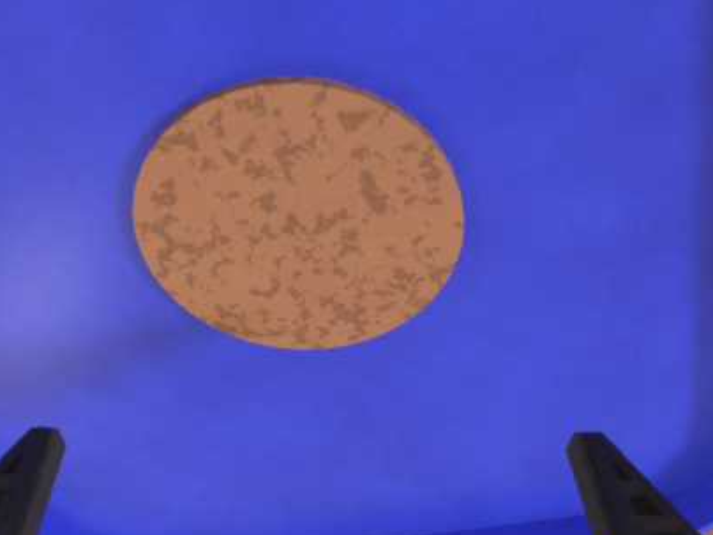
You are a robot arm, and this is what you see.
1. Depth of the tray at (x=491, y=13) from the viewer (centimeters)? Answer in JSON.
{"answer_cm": 14.5}
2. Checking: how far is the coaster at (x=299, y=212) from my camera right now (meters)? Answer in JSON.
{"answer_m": 0.173}
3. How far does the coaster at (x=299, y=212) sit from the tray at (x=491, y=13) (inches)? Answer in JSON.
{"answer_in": 2.6}
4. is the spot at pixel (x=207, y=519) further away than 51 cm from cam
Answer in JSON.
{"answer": false}
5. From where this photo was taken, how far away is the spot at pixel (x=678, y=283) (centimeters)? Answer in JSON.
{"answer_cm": 19.6}
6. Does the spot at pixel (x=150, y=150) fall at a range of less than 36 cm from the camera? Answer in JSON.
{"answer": true}
